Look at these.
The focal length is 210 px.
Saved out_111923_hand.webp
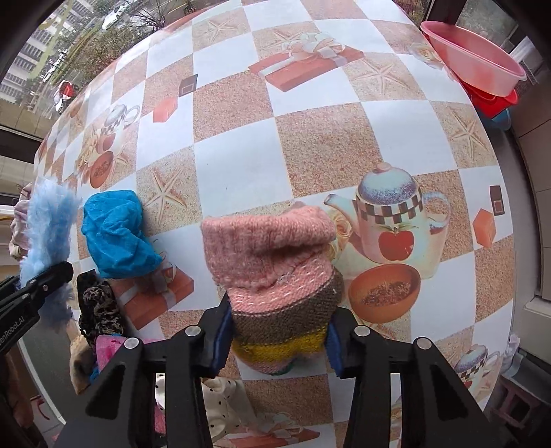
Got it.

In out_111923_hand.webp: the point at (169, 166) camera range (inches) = 6.0
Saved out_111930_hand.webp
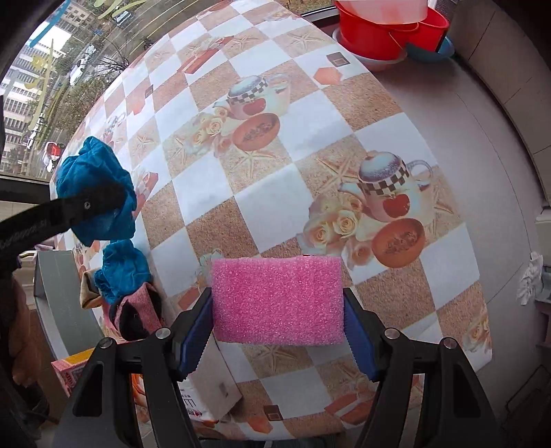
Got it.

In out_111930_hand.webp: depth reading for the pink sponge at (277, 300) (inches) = 4.0
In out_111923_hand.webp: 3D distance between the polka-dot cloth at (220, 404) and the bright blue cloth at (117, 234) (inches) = 5.0
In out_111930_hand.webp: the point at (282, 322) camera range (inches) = 3.9
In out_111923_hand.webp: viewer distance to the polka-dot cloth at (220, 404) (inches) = 4.1
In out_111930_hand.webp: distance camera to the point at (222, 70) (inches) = 8.3
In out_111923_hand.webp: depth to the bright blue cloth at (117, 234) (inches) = 4.0
